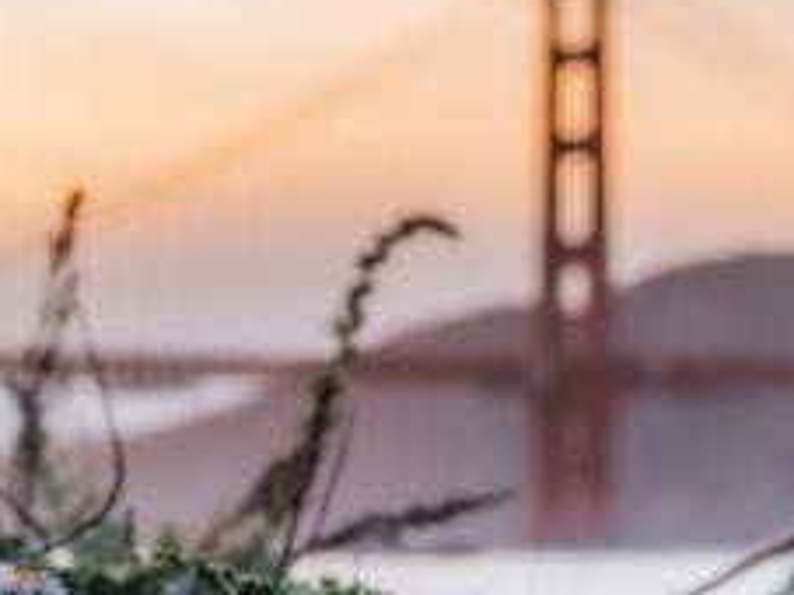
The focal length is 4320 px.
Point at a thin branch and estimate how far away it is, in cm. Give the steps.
Position in the image: (323, 411)
Edge pixels: (278, 575), (407, 218)
Apparent size = √((407 - 278)² + (575 - 218)²) = 380 px
Real size ≈ 29.8 cm
Distance from the camera = focal length · real size / apparent size = 4320 · 29.8 / 380 = 338.8 cm
